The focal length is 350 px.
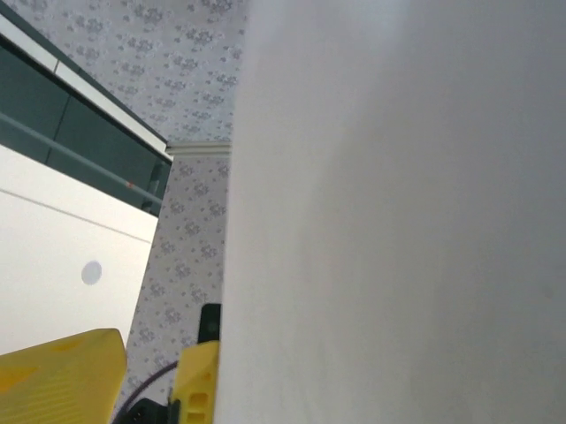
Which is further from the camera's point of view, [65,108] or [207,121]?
[65,108]

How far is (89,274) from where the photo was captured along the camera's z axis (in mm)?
2108

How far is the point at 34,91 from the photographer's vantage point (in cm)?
210.4

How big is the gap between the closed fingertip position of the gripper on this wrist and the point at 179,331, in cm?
84.5

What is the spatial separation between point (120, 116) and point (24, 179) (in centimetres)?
84.6

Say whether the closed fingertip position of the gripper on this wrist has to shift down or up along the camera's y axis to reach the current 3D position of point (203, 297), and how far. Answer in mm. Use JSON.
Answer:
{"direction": "down", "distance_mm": 178}

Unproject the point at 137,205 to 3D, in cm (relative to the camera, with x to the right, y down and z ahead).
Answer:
(-112.8, -5.4, 264.7)

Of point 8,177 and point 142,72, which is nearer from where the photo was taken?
point 142,72

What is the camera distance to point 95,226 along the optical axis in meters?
2.172

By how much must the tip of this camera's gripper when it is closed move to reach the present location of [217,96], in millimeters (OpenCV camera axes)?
(-150, -296, 680)

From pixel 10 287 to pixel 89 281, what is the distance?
411 mm

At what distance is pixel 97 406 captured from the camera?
82mm

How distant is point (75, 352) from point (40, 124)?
8.427 feet

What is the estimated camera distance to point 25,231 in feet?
6.028

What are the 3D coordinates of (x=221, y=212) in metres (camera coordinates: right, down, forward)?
(-0.169, 0.000, 0.932)

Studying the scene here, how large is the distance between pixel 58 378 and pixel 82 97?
8.975 ft

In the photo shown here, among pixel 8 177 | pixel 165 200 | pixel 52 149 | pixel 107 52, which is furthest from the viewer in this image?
pixel 52 149

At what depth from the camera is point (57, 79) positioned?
2.204 meters

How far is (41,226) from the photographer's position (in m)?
1.905

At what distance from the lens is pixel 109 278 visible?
87.31 inches

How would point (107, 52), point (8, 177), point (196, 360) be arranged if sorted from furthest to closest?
point (8, 177) → point (107, 52) → point (196, 360)

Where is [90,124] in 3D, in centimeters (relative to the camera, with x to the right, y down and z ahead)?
(-135.2, -61.8, 239.3)

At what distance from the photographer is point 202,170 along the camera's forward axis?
989mm

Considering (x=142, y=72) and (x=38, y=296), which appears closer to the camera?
(x=142, y=72)

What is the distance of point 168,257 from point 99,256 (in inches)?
59.89
